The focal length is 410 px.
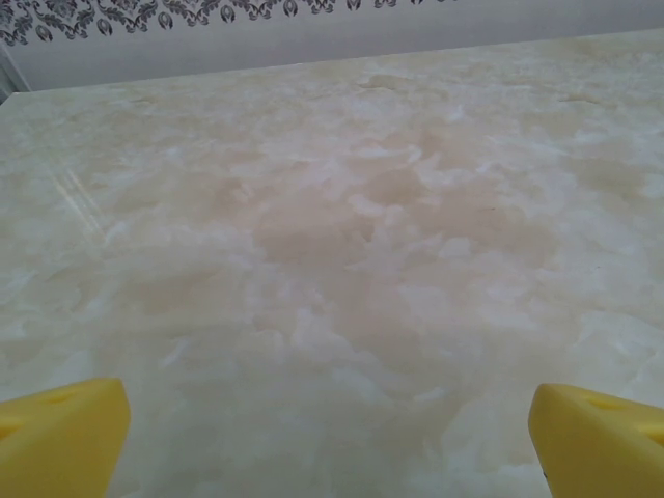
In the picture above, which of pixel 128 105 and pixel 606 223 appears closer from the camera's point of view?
pixel 606 223

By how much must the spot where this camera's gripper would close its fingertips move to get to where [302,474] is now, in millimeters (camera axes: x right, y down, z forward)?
(-10, 51, 62)

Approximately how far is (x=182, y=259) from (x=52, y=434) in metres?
0.17

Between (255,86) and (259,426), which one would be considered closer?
(259,426)

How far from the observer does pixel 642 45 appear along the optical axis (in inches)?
14.68

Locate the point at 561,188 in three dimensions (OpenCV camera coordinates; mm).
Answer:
(146, -40, 251)

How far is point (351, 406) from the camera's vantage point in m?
0.17

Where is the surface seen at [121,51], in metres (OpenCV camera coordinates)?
(-0.205, -0.202, 0.406)

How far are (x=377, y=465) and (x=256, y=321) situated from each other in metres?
0.09

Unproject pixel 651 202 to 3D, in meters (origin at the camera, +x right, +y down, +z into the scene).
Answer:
(0.191, -0.029, 0.236)

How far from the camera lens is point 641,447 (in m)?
0.06

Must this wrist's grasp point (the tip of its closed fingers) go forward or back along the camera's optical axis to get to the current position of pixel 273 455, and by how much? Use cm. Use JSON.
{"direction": "forward", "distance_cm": 6.7}

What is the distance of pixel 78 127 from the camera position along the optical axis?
0.35 metres

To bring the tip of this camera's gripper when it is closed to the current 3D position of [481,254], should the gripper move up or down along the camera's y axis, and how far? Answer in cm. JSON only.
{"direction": "up", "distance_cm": 3.3}

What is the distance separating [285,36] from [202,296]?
0.30 m

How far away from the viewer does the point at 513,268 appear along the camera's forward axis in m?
0.21

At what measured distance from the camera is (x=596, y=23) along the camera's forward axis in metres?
0.41

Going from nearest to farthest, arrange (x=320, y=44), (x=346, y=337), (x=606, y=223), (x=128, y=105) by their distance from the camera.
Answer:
(x=346, y=337) → (x=606, y=223) → (x=128, y=105) → (x=320, y=44)

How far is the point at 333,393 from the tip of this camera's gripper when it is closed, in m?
0.09

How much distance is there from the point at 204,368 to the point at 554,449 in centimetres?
14.8

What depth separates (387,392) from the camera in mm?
174

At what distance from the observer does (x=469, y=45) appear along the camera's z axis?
417 millimetres

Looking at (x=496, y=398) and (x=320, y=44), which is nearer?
(x=496, y=398)

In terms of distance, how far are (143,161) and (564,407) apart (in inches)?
12.28

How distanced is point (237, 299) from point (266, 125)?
173mm

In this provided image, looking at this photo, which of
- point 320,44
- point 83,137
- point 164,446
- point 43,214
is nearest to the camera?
point 164,446

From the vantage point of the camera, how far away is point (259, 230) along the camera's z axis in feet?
0.81
